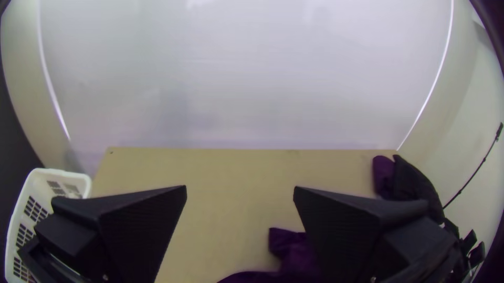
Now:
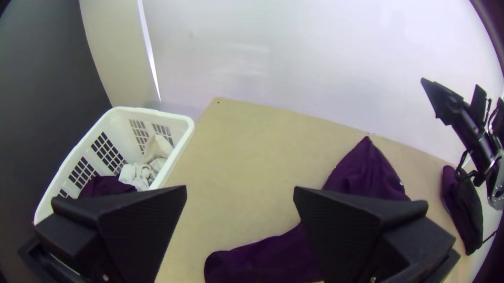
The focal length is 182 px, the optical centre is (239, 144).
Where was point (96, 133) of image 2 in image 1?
[25, 198]
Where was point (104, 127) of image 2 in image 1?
[30, 191]
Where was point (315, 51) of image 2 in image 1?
[197, 79]
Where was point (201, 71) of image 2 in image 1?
[98, 119]
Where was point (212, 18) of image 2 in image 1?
[96, 64]
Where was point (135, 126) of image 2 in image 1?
[52, 186]
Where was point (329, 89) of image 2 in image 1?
[221, 114]
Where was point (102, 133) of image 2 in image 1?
[29, 197]
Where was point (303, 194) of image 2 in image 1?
on the gripper
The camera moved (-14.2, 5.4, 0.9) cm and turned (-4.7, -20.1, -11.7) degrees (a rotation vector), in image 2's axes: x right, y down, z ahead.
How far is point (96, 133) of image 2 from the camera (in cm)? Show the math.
In image 1: (25, 198)
Lens distortion: too large to triangulate
Depth ≈ 50.7 cm
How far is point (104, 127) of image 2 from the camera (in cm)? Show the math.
In image 1: (30, 191)
Lens distortion: too large to triangulate
Depth ≈ 53.9 cm
